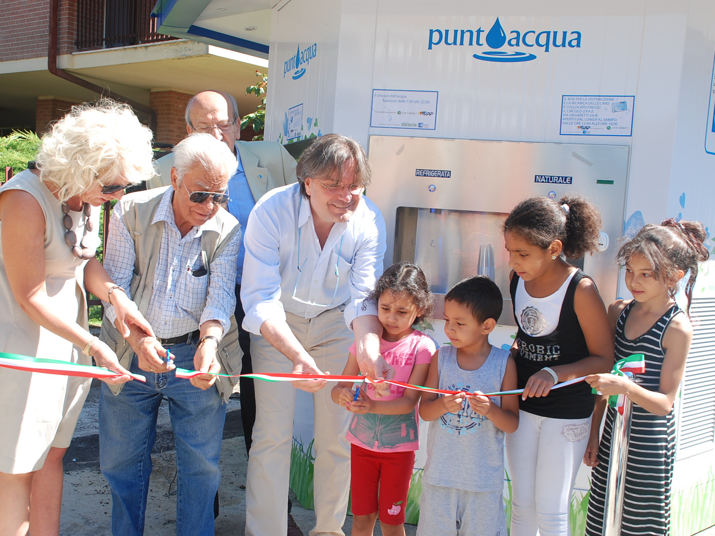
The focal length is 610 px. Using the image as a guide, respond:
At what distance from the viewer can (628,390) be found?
92.5 inches

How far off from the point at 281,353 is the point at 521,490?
3.98ft

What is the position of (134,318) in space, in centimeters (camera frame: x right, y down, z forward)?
(-90, 20, 245)

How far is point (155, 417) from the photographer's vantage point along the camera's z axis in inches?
110

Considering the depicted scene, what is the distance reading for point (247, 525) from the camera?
3.02 m

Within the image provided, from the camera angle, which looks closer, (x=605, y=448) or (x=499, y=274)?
(x=605, y=448)

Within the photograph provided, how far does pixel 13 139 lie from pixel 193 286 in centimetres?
848

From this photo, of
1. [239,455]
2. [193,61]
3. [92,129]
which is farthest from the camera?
[193,61]

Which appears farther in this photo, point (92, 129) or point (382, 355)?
point (382, 355)

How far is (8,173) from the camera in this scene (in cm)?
584

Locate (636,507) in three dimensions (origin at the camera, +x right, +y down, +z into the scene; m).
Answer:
(1.17, 1.01, 2.59)

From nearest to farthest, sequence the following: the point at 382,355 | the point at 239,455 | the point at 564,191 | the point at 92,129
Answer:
the point at 92,129 < the point at 382,355 < the point at 564,191 < the point at 239,455

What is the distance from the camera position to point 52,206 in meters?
2.35

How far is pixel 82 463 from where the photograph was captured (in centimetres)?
411

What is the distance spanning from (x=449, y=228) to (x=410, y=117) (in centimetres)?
67

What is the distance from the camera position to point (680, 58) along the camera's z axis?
320 cm

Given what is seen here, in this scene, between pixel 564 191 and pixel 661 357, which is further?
pixel 564 191

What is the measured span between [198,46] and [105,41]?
139 inches

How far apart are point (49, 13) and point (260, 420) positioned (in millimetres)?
12441

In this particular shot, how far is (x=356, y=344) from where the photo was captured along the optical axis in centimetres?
271

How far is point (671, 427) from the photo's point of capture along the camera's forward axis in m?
2.61

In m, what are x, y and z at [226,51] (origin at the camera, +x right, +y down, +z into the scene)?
(-2.11, -3.48, 9.77)

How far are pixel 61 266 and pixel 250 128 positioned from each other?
10.6 m
